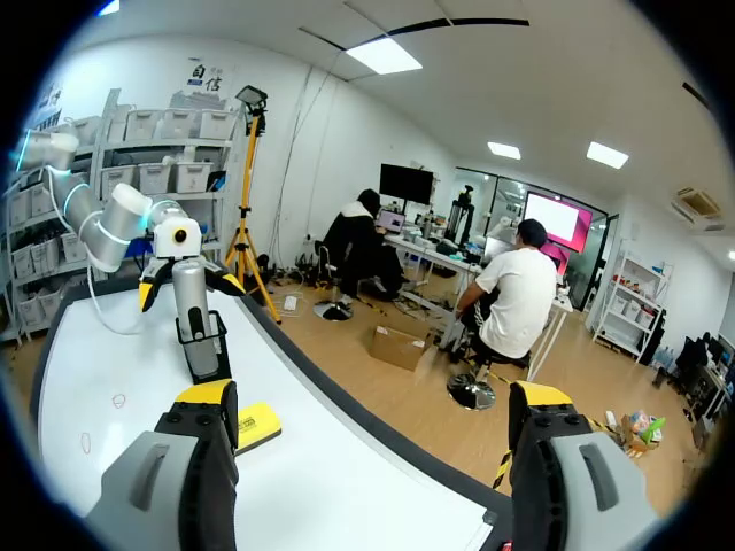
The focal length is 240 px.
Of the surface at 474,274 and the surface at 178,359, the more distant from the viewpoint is the surface at 474,274.
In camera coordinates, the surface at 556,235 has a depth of 5.0 feet.
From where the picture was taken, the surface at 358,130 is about 9.8 feet away.
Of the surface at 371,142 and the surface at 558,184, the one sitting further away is the surface at 558,184.
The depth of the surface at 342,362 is 5.3 feet.
